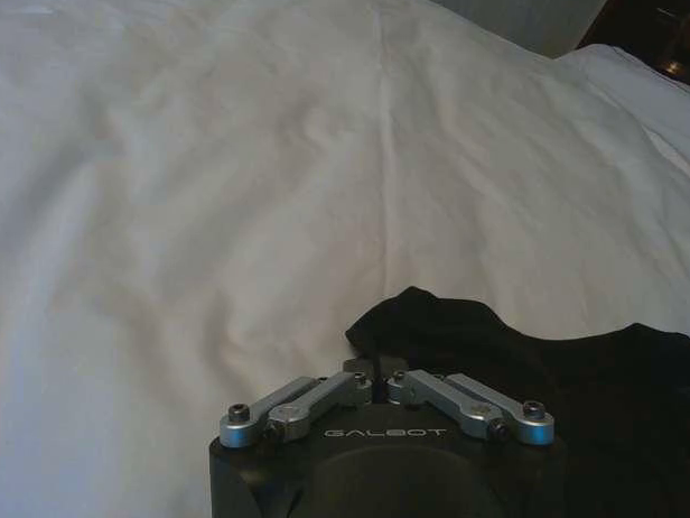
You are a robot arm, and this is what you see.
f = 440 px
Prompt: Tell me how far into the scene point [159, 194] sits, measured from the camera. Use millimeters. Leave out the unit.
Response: 274

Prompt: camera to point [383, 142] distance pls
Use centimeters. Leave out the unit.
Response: 42.3

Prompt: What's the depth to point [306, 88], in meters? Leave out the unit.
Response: 0.465

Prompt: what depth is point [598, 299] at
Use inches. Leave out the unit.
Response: 14.4

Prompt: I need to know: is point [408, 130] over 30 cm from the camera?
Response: Yes.

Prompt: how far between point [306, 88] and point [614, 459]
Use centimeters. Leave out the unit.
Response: 41.3

